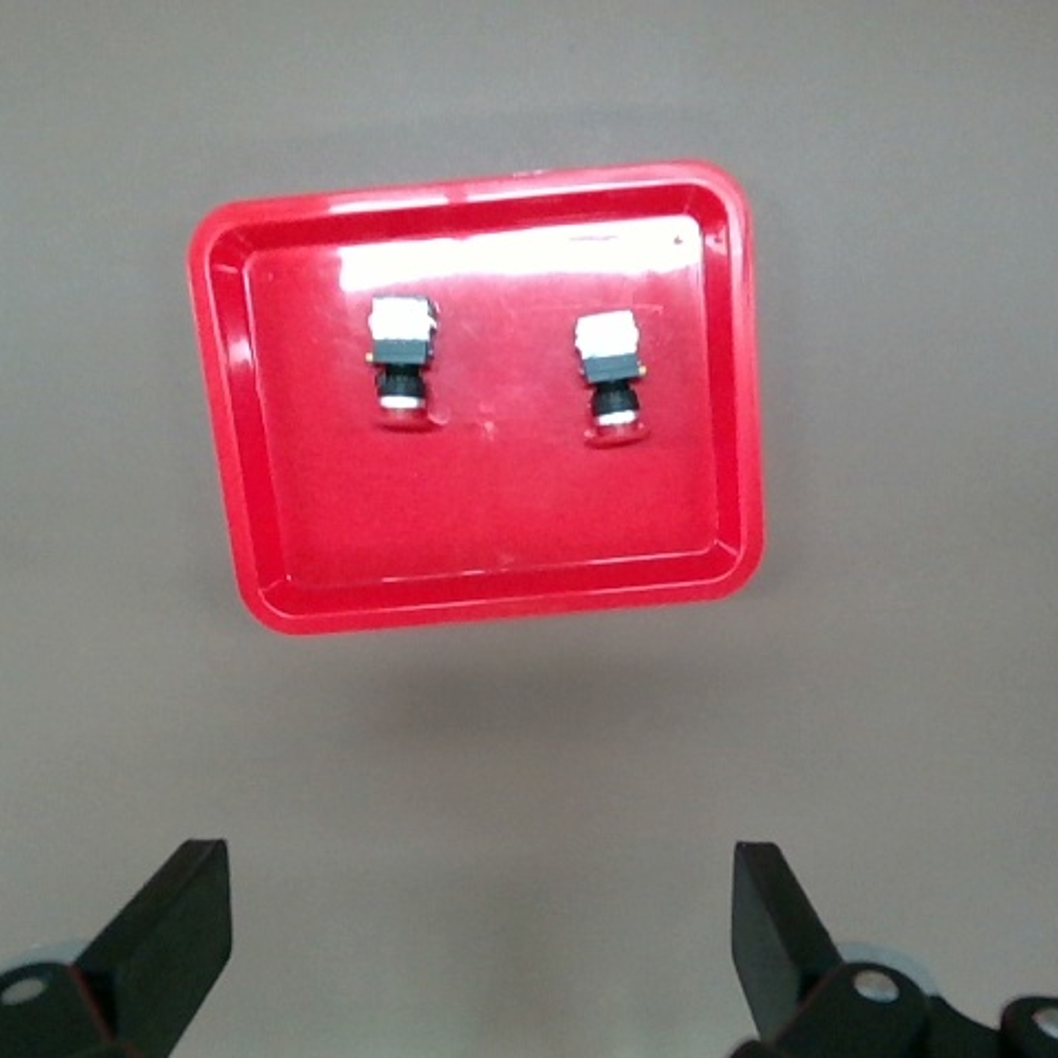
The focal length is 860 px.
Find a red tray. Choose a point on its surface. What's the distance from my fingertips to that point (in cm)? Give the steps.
Where the fingertips would meet: pixel (484, 861), depth ≈ 16.4 cm
Red tray: pixel (490, 512), depth ≈ 55.5 cm
Ahead = object depth - fingertip depth = 55.5 - 16.4 = 39.1 cm
Right of the fingertips ≈ -2.0 cm
Down from the fingertips ≈ -7.9 cm
Distance = √(ahead² + right² + down²) = √(39.1² + (-2.0)² + (-7.9)²) = 39.9 cm
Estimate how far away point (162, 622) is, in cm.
56.6
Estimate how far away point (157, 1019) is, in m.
0.12
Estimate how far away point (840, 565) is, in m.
0.56
